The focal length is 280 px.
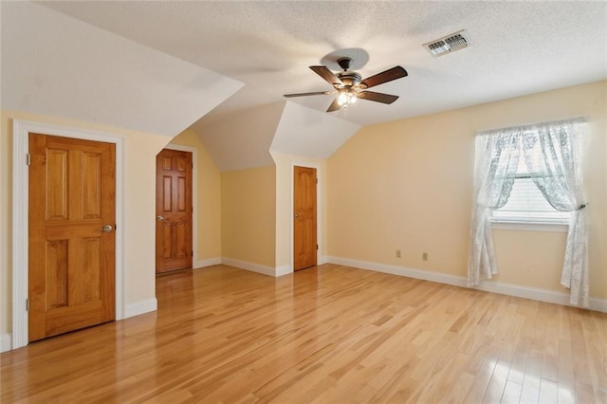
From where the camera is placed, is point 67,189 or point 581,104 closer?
point 67,189

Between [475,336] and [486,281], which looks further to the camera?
[486,281]

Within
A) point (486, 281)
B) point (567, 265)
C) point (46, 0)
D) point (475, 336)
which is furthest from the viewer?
point (486, 281)

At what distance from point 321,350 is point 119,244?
2.38 m

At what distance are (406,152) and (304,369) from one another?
3749 millimetres

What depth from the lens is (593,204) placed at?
3268 millimetres

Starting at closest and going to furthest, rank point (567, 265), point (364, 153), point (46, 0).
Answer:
1. point (46, 0)
2. point (567, 265)
3. point (364, 153)

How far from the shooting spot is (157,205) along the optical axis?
16.0 feet

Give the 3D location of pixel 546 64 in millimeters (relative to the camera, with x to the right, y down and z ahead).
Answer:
(2451, -1381, 2826)

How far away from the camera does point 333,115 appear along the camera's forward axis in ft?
14.9

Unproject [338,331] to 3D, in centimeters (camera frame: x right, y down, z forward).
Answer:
(34, 127, 275)

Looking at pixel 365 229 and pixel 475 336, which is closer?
pixel 475 336

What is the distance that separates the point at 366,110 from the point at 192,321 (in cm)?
364

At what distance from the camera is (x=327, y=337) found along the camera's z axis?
264cm

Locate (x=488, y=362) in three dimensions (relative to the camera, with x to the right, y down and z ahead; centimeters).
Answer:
(147, 127, 222)

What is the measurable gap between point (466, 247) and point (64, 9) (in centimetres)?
501

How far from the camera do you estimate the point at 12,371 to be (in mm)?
2094

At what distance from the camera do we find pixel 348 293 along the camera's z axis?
3.87m

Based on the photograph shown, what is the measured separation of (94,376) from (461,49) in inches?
157

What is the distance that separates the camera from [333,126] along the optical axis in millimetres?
4863

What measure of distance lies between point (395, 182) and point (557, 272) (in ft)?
7.83

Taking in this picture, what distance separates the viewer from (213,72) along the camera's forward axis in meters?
2.96

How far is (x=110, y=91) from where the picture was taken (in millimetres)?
2676
